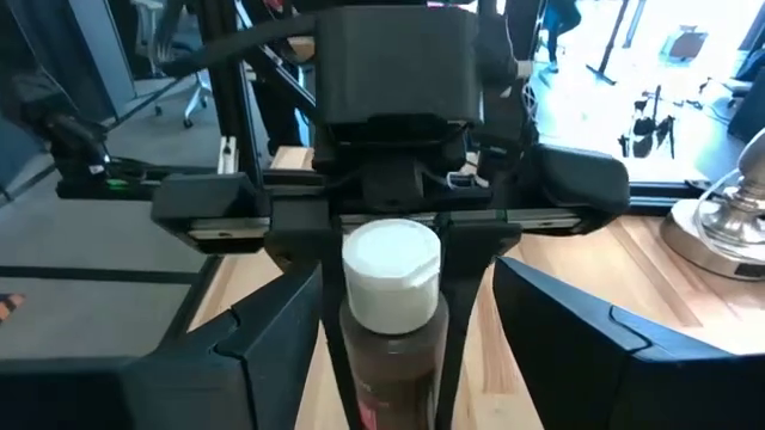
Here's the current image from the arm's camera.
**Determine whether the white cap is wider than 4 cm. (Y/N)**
N

